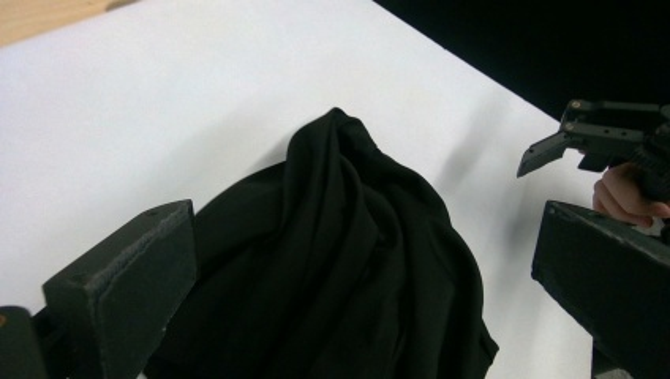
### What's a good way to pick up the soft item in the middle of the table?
Pinch its raised fold

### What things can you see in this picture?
There's a crumpled black cloth on a white surface, two dark gripper jaws in the foreground, and a hand with another dark gripper-like device at the right.

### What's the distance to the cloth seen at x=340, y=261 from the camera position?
About 171 mm from the camera.

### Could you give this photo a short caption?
Crumpled black cloth between gripper jaws

